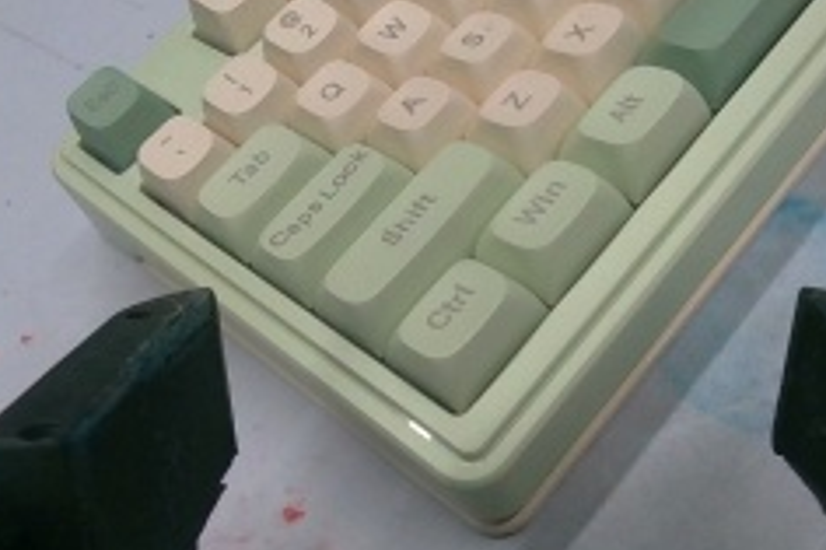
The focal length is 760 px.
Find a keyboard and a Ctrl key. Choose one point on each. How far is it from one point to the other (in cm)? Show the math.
Keyboard: pixel (463, 159), depth ≈ 13.4 cm
Ctrl key: pixel (474, 320), depth ≈ 11.8 cm
Difference across the image ≈ 3.0 cm
Depth difference = 13.4 - 11.8 = 1.6 cm
Distance = sqrt(difference across the image^2 + depth difference^2) = sqrt(3.0^2 + 1.6^2) = 3.4 cm
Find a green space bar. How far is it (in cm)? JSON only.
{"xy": [740, 8], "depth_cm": 13.3}
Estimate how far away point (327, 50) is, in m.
0.160
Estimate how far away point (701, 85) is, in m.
0.132
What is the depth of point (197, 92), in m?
0.172
